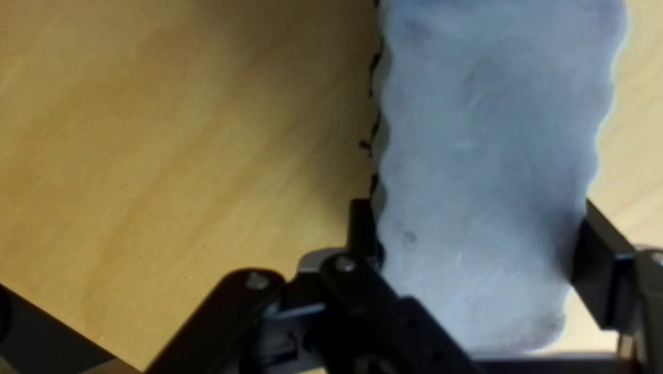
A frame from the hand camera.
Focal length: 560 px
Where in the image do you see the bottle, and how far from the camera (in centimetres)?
can't see any bottle

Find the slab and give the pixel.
(491, 150)

